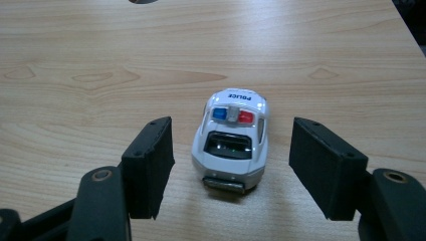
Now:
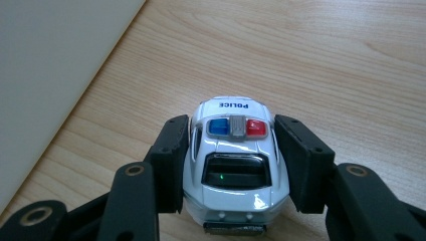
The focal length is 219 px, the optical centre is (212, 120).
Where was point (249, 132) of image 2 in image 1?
moved
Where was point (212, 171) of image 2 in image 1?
moved
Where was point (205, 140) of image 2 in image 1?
moved
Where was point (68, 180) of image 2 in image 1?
out of view
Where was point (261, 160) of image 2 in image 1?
moved
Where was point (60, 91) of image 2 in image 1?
out of view
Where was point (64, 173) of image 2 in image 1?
out of view
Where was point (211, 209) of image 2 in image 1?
moved
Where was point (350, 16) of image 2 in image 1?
[134, 106]
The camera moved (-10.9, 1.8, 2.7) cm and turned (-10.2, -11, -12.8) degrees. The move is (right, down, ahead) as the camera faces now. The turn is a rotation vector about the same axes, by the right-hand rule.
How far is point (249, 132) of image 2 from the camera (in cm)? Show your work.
In image 1: it moved, so can't triangulate
Depth by eye ≈ 7.7 cm
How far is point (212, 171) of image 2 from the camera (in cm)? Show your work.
In image 1: it moved, so can't triangulate
Depth by eye ≈ 7.3 cm
